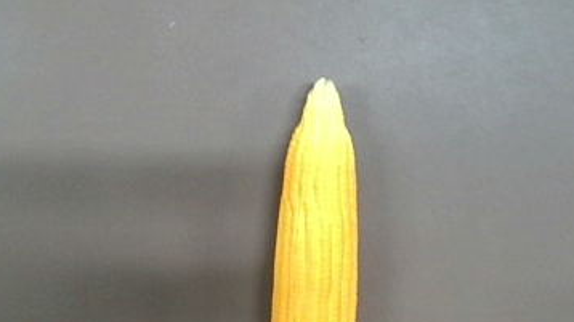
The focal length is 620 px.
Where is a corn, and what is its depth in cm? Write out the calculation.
Position in the image: (318, 237)
Endpoints: (274, 252), (358, 256)
Apparent size = √((358 - 274)² + (256 - 252)²) = 84 px
Physical size ≈ 4.6 cm
Distance from the camera = focal length · physical size / apparent size = 620 · 4.6 / 84 = 34.0 cm
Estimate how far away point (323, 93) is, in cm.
35.3
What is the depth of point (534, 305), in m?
0.383
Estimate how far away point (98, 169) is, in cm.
38.2
